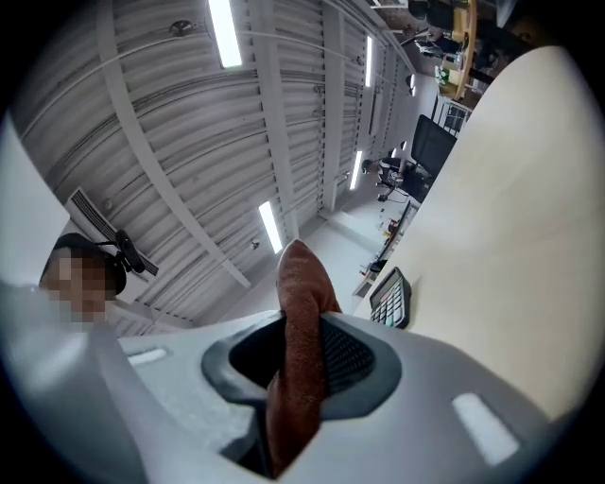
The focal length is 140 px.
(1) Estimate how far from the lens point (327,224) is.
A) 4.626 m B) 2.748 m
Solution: A
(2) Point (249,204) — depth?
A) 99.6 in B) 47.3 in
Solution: A
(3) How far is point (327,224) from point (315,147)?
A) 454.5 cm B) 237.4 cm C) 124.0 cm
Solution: B
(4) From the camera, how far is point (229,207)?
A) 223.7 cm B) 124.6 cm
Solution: A
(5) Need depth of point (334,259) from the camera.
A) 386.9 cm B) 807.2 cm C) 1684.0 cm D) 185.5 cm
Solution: A
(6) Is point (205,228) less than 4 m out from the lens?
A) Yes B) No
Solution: A
